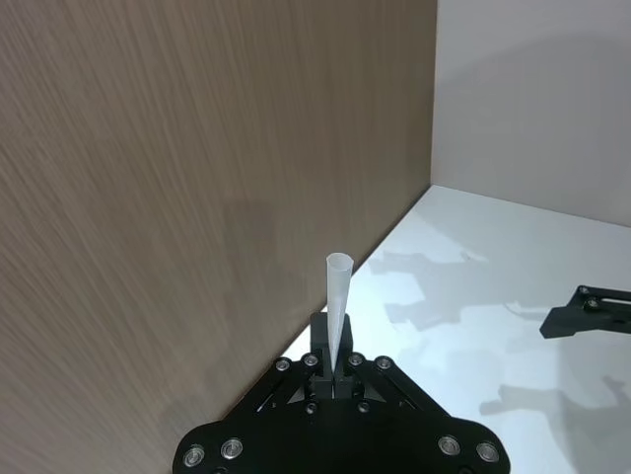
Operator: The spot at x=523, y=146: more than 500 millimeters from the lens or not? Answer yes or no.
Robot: Yes
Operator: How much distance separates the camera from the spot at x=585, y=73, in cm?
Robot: Looks like 51.9 centimeters.
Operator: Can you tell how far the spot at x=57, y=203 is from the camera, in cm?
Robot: Around 24.0 centimeters.
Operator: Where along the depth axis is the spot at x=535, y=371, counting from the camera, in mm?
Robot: Somewhere near 433 millimeters.
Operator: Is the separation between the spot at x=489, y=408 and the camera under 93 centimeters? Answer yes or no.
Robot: Yes
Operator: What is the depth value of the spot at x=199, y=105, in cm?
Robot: Roughly 29.8 centimeters from the viewpoint.
